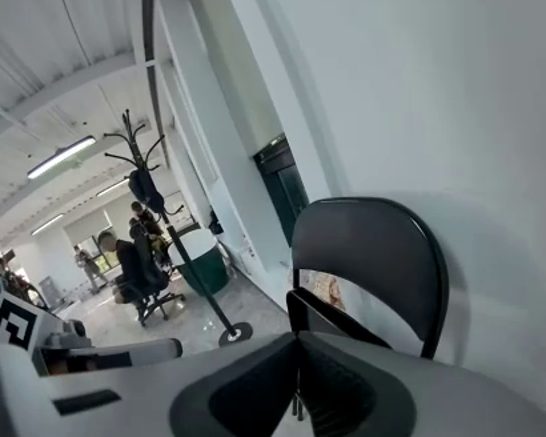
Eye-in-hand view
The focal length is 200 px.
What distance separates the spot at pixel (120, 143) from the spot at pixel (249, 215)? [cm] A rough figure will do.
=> Approx. 368 centimeters.
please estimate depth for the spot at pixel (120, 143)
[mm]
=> Approx. 3298 millimeters.
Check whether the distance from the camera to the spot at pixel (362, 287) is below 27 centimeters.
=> No.
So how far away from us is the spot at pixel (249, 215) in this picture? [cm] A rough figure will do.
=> Approx. 129 centimeters.
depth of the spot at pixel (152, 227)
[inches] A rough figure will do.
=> Approx. 149 inches.
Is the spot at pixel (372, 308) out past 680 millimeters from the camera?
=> No.
